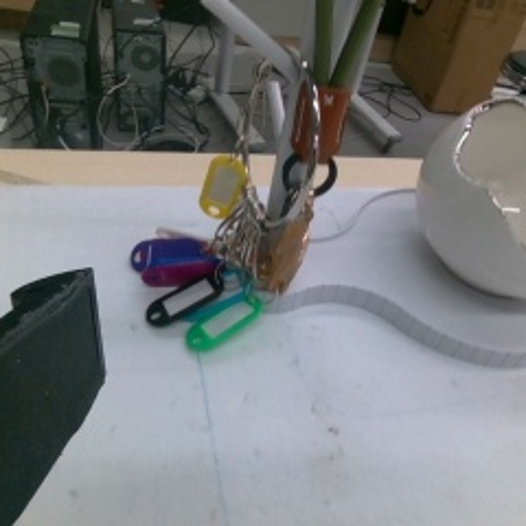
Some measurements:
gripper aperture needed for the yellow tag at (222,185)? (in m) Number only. 0.024
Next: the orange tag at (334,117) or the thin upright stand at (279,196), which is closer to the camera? orange tag
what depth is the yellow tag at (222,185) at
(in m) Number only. 0.273
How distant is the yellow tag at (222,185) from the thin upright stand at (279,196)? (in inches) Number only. 1.6
